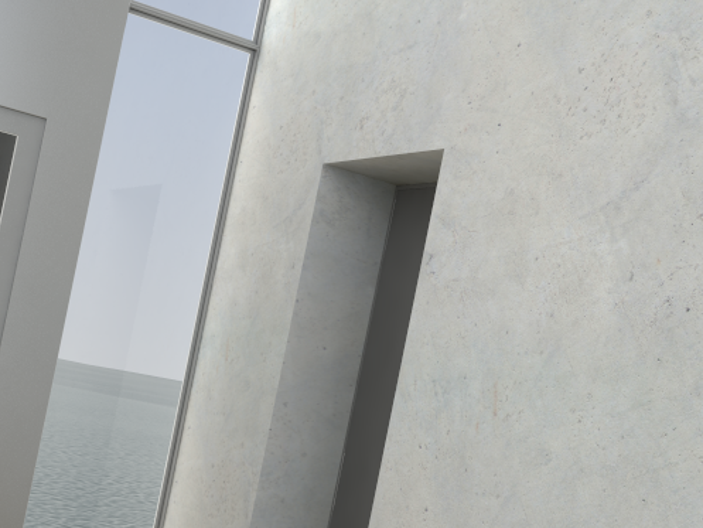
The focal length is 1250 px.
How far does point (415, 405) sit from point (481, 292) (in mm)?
463

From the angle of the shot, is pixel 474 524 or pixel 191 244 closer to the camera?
pixel 474 524

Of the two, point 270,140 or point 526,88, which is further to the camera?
point 270,140

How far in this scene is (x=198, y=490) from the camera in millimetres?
5463

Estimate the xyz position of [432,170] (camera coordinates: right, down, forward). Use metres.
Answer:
(0.30, -0.35, 4.75)

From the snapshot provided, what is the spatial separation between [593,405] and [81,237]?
2830 mm

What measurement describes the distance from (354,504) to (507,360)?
1494 mm

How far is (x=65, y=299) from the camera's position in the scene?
5.42 m

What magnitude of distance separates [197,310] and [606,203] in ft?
9.08

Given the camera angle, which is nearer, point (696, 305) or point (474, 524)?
point (696, 305)

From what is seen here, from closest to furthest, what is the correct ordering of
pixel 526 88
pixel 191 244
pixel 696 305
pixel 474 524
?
pixel 696 305
pixel 474 524
pixel 526 88
pixel 191 244

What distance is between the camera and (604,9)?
3.70 metres

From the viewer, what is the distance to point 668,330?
10.4 ft

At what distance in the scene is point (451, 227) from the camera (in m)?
4.15

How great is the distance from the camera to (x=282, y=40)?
5730 millimetres

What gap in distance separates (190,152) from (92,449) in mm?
1422

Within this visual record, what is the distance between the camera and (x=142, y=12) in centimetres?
569

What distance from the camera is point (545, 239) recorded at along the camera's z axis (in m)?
3.69

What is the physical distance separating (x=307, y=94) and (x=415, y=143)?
3.34 ft

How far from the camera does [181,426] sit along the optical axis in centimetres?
577

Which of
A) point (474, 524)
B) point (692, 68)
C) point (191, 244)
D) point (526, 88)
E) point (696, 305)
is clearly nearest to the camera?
point (696, 305)

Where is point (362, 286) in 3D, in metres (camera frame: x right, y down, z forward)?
(0.05, 0.10, 5.19)

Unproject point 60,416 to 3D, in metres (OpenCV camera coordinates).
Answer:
(-1.29, 0.68, 5.53)
